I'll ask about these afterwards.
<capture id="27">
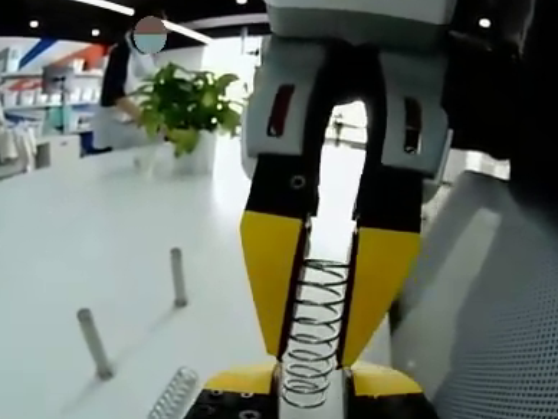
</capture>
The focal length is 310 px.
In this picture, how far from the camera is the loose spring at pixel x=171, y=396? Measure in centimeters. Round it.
17 cm
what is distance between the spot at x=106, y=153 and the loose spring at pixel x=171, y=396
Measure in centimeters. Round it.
137 cm
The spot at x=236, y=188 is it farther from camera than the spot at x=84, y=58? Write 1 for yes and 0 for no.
0
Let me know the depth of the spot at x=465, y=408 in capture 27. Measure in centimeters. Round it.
14 cm
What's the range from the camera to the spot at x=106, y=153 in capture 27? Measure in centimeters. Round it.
126 cm
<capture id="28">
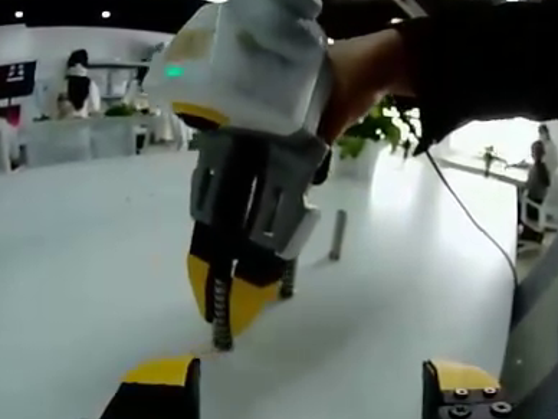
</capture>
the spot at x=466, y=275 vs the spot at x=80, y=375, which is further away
the spot at x=466, y=275
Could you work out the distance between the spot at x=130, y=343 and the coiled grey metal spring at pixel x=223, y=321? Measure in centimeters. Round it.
8 cm
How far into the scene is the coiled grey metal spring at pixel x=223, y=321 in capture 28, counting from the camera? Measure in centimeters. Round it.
19 cm
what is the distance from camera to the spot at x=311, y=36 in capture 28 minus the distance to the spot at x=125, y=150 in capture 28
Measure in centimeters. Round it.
-102 cm
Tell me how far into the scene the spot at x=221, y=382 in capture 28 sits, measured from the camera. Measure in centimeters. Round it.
17 cm
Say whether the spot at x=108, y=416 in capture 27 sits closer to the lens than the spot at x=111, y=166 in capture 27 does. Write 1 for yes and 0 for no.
1
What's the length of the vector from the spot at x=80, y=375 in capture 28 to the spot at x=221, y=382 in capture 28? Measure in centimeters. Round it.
10 cm
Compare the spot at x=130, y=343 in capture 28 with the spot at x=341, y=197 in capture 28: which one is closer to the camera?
the spot at x=130, y=343 in capture 28
